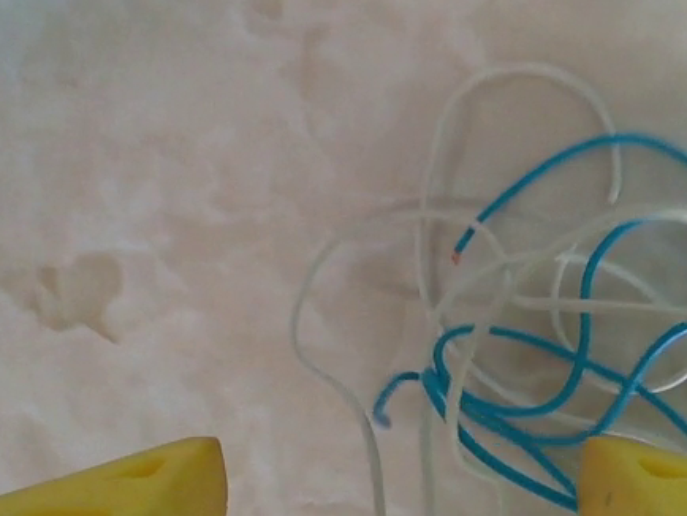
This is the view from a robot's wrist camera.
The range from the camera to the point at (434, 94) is 15.7 centimetres.
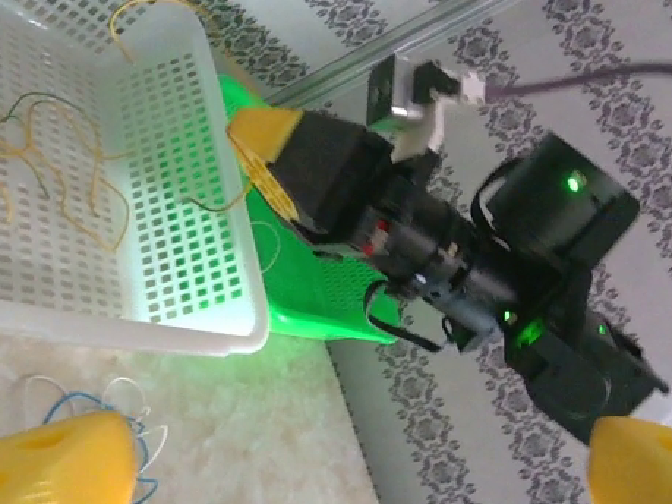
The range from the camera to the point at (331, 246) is 30.7 centimetres.
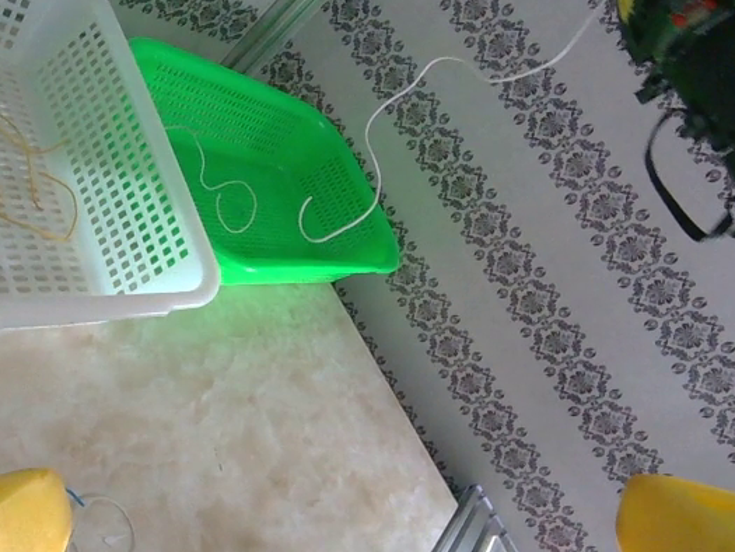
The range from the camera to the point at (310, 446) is 56.4 centimetres.
